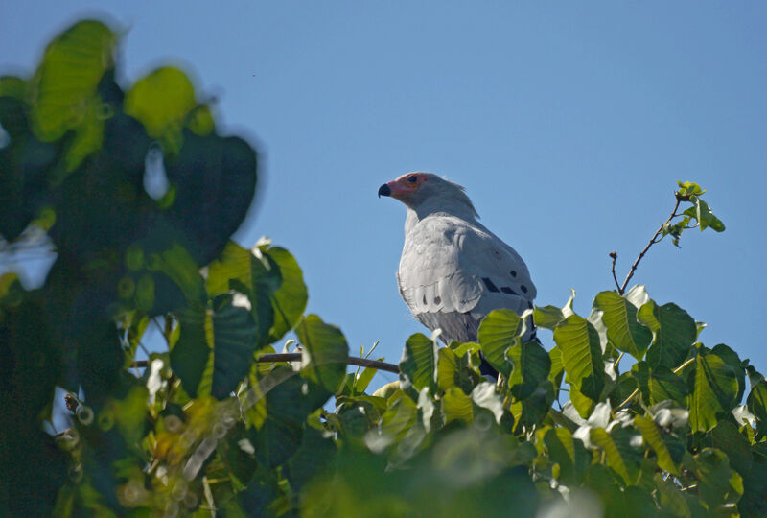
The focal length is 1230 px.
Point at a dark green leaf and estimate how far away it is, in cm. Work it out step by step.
Pixel: (74, 87)
Endpoints: (68, 170), (87, 20)
Size in pixels = √((87 − 68)² + (170 − 20)²) = 151 px
Actual size ≈ 13.6 cm
Distance from the camera = focal length × actual size ÷ size in pixels = 1230 × 13.6 ÷ 151 = 110.8 cm
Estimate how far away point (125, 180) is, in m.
1.120
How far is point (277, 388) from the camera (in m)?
1.327
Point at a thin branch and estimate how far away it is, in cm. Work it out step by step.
Pixel: (297, 359)
Endpoints: (134, 361), (399, 368)
Size in pixels = √((399 − 134)² + (368 − 361)²) = 265 px
Actual size ≈ 32.5 cm
Distance from the camera = focal length × actual size ÷ size in pixels = 1230 × 32.5 ÷ 265 = 150.8 cm
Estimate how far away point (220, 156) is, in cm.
112.4
